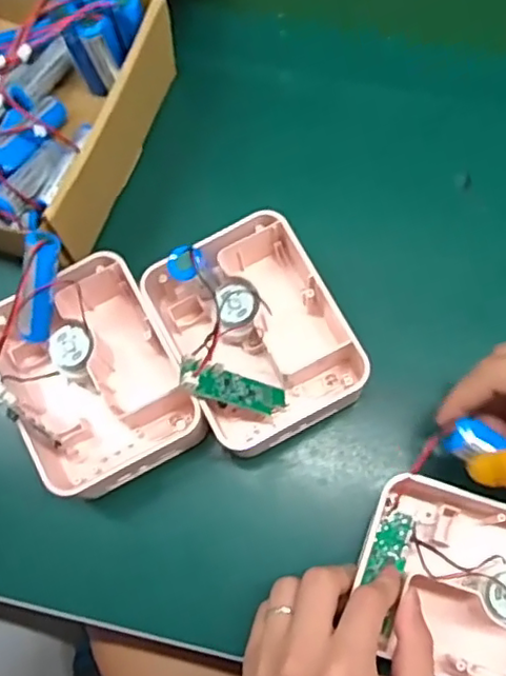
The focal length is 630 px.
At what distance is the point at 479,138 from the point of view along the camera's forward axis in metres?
0.46

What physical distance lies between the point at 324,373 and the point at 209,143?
7.49 inches

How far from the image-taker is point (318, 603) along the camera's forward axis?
311 mm

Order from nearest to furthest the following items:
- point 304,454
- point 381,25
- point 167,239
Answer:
point 304,454
point 167,239
point 381,25

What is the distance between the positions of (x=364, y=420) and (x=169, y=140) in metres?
0.24

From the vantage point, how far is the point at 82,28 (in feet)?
1.40

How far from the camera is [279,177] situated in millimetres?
469

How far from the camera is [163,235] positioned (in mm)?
450

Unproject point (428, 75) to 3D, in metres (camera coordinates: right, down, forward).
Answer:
(0.129, -0.189, 0.481)

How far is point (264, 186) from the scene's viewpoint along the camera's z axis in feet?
1.53

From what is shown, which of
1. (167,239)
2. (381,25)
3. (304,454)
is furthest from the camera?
(381,25)

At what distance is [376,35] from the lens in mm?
498

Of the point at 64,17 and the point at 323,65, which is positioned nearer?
the point at 64,17

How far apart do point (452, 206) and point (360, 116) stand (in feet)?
0.31

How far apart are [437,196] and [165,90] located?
0.674ft

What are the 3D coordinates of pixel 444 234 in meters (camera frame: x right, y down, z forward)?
(0.131, -0.069, 0.437)

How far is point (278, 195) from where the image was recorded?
46.6 cm

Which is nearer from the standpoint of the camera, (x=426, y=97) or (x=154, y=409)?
(x=154, y=409)

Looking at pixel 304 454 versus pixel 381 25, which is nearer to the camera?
pixel 304 454

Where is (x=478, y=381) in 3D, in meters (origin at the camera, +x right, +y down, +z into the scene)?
(0.112, 0.022, 0.309)

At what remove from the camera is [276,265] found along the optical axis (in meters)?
0.43

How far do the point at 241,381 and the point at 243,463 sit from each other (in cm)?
5.6

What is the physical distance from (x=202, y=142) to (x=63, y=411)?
0.698ft
